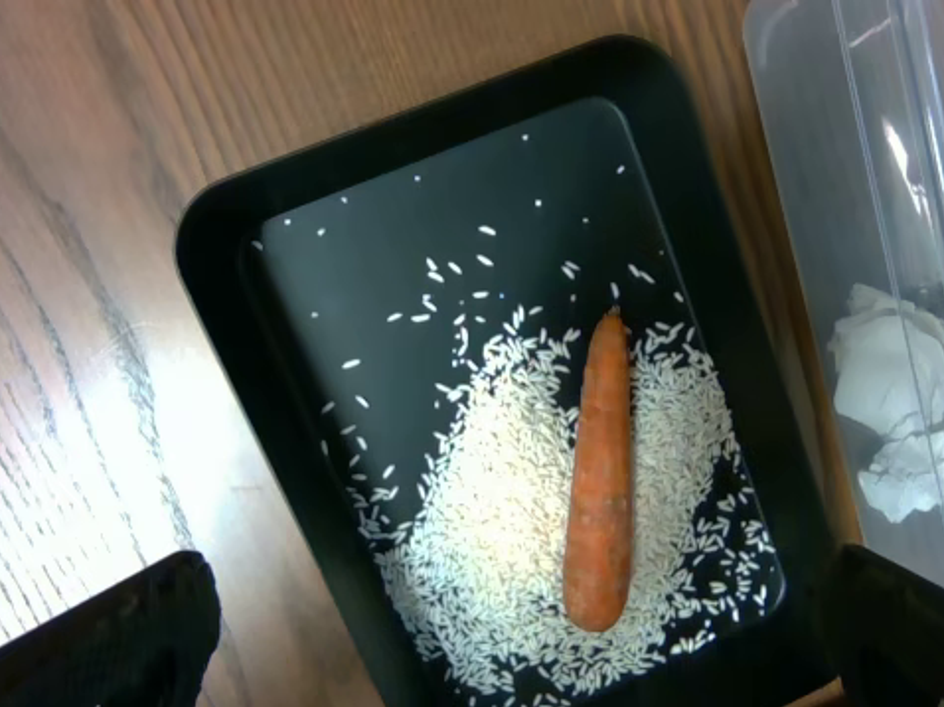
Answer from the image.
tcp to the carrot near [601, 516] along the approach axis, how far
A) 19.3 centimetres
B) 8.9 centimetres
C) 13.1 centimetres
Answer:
C
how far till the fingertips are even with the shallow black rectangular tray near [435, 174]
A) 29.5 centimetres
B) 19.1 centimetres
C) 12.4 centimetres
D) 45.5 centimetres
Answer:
B
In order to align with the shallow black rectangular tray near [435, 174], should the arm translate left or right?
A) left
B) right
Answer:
A
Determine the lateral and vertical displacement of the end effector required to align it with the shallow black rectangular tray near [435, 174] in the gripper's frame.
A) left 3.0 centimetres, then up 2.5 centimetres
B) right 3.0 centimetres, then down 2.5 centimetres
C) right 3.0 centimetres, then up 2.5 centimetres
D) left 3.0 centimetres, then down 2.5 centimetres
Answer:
A
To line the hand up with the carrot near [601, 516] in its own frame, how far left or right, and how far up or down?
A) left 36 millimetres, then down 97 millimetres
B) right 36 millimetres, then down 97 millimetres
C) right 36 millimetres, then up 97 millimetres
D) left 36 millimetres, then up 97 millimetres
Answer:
B
